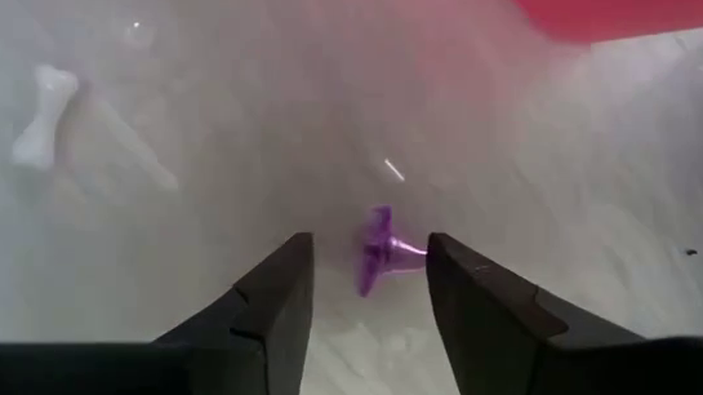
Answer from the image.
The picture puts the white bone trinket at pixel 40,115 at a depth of 0.10 metres.
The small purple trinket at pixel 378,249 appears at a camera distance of 0.11 metres.
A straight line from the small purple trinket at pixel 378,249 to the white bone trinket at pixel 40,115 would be 0.09 metres long.
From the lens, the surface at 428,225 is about 0.11 metres away.
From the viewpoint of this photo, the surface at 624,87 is 0.11 metres away.
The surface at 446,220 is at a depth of 0.11 metres.
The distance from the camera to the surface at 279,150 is 0.11 metres.
